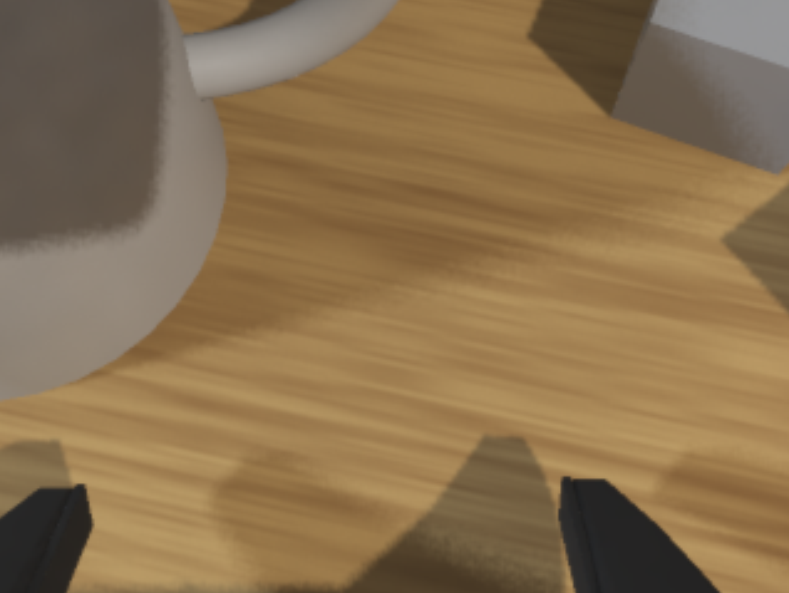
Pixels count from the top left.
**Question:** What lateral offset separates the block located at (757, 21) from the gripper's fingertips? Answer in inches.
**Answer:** I'd say 2.4 inches to the right.

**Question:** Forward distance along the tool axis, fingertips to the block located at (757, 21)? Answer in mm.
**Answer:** Roughly 36 millimeters.

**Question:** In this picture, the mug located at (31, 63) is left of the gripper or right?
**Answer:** Left!

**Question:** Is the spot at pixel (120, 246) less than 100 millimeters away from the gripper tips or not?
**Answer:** Yep.

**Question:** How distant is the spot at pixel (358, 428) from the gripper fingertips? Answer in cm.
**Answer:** That's about 2.1 centimeters.

